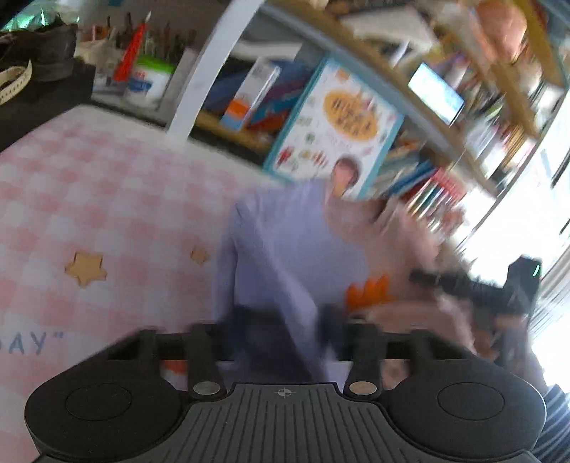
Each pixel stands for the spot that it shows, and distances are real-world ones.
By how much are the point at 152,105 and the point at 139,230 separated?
1.177 feet

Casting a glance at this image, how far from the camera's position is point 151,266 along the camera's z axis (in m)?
0.207

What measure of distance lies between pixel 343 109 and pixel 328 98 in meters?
0.039

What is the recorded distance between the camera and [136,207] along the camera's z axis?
24.3 cm

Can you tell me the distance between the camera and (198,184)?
0.341 m

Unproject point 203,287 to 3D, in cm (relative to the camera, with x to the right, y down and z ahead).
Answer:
(-7.1, 3.7, 22.4)

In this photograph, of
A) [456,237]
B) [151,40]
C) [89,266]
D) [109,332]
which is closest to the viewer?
[109,332]

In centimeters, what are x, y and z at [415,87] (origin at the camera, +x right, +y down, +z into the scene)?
(27.4, -33.4, 44.2)

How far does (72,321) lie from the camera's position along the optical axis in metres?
0.131

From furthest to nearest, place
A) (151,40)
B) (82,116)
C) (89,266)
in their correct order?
(151,40), (82,116), (89,266)

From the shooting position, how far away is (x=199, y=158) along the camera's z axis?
0.398 m

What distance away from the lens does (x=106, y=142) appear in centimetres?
28.8

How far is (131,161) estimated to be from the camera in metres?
0.292

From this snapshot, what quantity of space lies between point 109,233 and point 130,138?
21.2cm

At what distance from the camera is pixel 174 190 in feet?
0.984

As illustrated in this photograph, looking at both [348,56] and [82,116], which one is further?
[348,56]

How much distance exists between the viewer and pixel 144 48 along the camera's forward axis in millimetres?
398

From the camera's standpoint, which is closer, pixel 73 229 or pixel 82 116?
pixel 73 229

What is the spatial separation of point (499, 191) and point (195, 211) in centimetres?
92.7

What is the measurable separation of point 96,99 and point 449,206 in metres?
0.992

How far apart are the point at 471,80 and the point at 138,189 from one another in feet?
2.657

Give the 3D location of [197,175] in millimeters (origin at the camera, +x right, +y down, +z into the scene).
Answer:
(-125, -100, 355)

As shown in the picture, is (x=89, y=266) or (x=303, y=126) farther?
(x=303, y=126)
